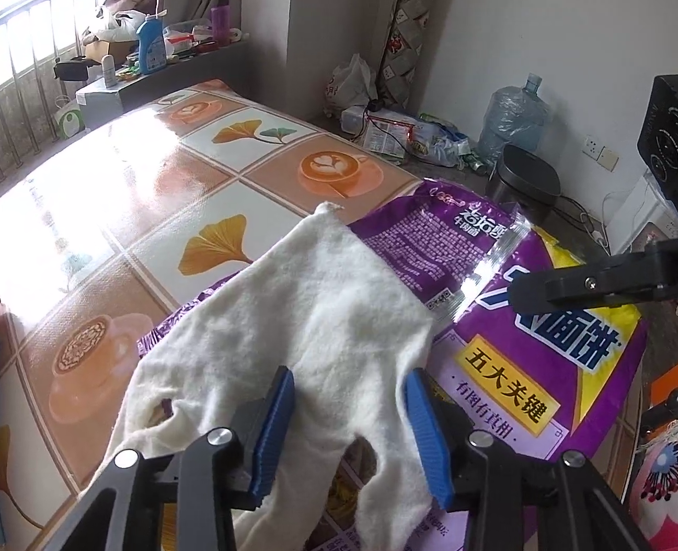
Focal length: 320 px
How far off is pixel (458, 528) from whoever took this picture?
About 8.9 centimeters.
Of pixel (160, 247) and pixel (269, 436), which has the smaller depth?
Pixel (269, 436).
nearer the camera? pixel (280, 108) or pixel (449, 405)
Pixel (449, 405).
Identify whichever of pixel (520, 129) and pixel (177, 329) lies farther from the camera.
Pixel (520, 129).
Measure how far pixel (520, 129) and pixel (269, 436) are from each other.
About 133.5 centimeters.
